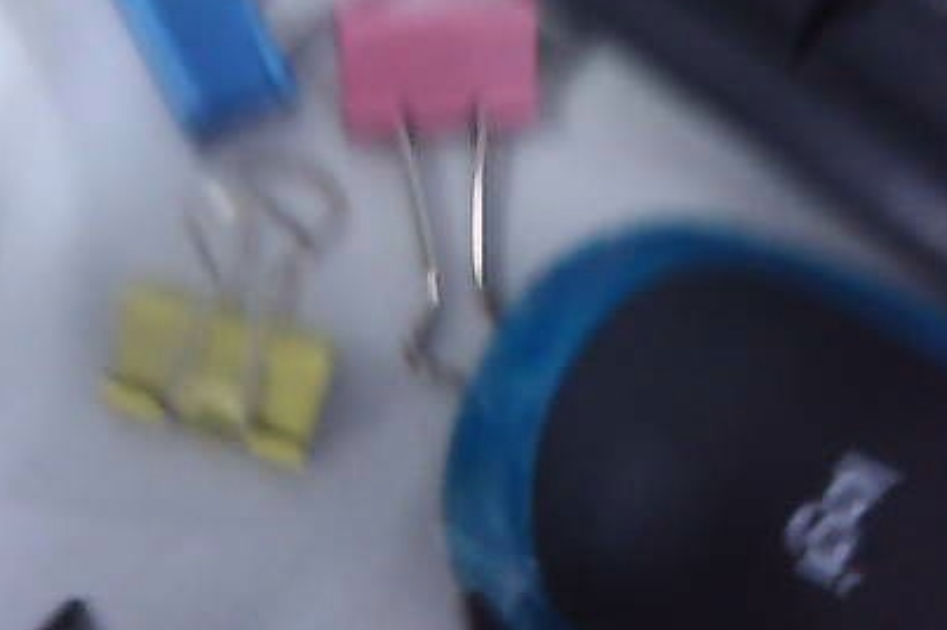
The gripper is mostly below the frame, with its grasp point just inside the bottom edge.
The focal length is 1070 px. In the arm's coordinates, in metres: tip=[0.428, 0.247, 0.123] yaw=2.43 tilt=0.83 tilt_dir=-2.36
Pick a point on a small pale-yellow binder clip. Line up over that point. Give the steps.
Small pale-yellow binder clip: pixel (224, 365)
Where the gripper would land: (287, 578)
Error right in the picture ≈ -0.009 m
Error up in the picture ≈ 0.024 m
Picture right, in the arm's axes = (cos(yaw), sin(yaw)) = (cos(2.43), sin(2.43)) = (-0.757, 0.653)
Picture up, in the arm's axes = (-sin(yaw), cos(yaw)) = (-0.653, -0.757)
Move = error right · picture right + error up · picture up = -0.009 · (-0.757, 0.653) + 0.024 · (-0.653, -0.757) = (-0.009, -0.024) m
Target = tip + move = (0.428, 0.247) + (-0.009, -0.024) = (0.419, 0.223) m
Distance to move = √((-0.009)² + (-0.024)²) = 0.026 m
Lined up before moving (within 0.02 m)? 0.026 ≥ 0.02, so no
